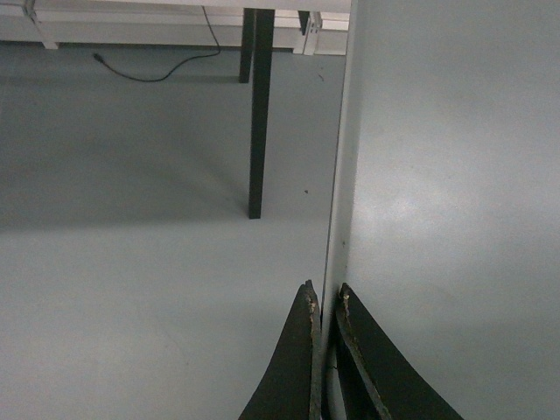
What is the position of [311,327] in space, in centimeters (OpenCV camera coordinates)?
(0.5, 2.5, 7.9)

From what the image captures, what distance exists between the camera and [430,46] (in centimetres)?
13.1

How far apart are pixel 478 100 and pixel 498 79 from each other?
0.013 m

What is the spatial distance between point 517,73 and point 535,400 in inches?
4.37

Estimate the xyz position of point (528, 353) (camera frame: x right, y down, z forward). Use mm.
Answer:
(71, 41, 104)

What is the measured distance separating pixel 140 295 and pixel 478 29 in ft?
3.121

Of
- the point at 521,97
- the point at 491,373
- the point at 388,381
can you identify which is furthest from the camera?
the point at 521,97

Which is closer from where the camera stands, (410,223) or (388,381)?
(388,381)

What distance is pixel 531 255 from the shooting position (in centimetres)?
11.2

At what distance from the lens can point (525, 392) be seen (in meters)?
0.103

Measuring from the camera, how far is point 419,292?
0.349 feet

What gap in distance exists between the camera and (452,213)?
0.114 meters

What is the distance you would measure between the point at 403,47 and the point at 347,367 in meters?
0.112

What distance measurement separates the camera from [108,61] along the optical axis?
1.259 m

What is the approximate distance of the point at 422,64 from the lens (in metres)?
0.128

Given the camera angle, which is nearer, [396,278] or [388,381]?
[388,381]

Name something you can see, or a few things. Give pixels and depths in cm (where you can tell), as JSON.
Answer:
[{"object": "black table leg", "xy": [257, 114], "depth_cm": 79.9}, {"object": "plain grey floor", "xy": [131, 262]}, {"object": "loose cable", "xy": [156, 80]}]

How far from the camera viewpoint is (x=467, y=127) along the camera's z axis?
0.401ft
